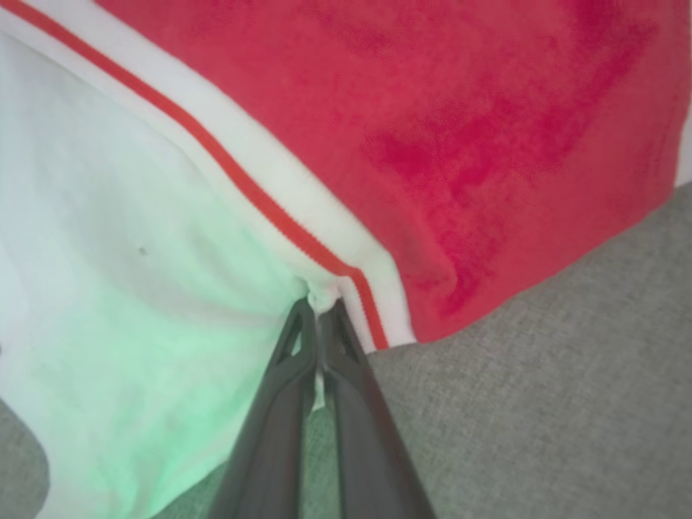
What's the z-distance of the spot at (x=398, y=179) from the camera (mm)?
Approximately 103mm.
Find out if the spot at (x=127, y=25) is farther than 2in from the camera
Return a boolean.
true
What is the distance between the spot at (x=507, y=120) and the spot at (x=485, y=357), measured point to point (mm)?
My estimate is 68mm.
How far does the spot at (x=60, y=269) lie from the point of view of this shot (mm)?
It's roughly 105mm from the lens.
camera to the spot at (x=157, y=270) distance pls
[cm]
Somewhere near 10.2cm.
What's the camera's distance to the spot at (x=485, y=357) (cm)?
About 10.1cm from the camera.
